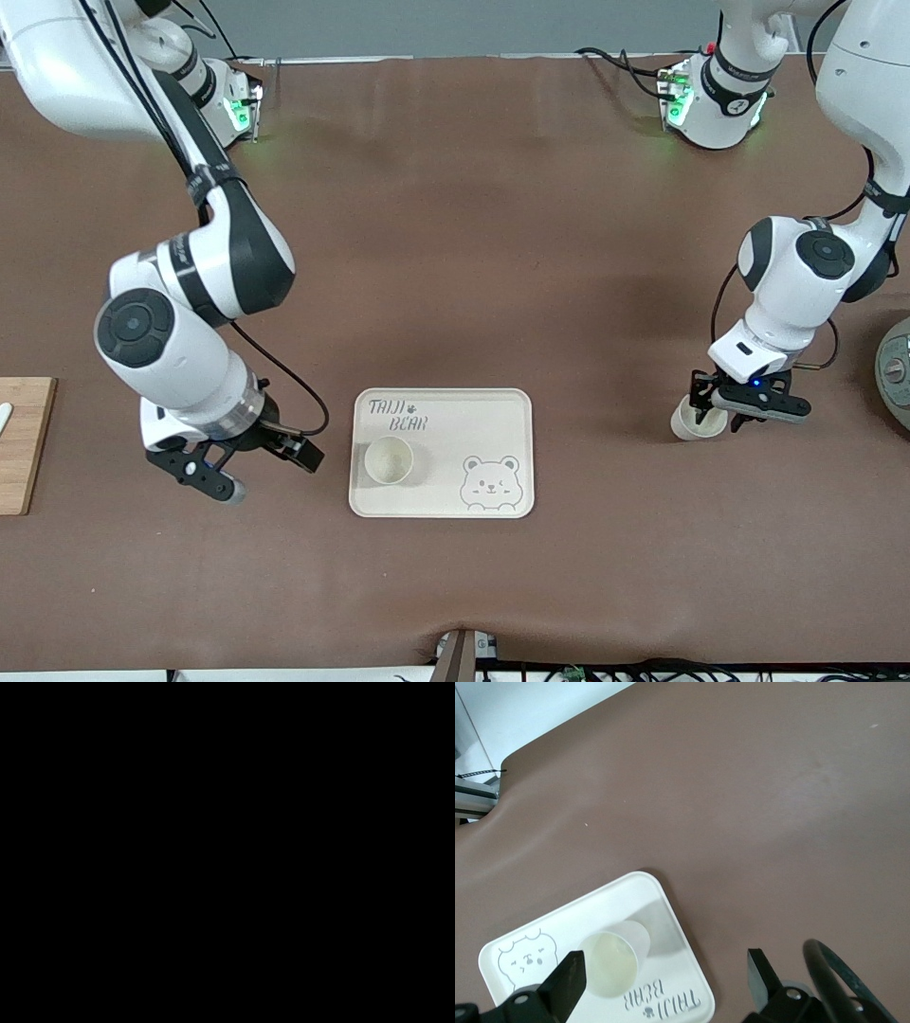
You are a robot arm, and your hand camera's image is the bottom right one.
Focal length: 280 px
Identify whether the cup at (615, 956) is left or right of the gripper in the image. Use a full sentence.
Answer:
Relative to the gripper, the cup at (615, 956) is on the left.
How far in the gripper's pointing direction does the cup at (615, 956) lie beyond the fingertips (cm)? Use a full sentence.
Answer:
The axial distance from the jaws to the cup at (615, 956) is 18 cm.
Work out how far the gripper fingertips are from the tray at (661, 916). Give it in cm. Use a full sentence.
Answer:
The distance separating the tray at (661, 916) from the fingertips is 21 cm.
